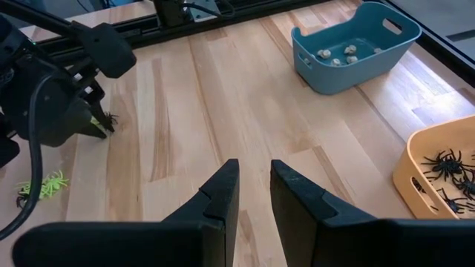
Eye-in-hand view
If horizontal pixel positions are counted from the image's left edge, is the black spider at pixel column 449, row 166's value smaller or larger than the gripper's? larger
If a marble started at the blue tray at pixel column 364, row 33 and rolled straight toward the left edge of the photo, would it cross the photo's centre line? yes
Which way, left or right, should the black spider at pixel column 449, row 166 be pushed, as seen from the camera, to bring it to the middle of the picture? left
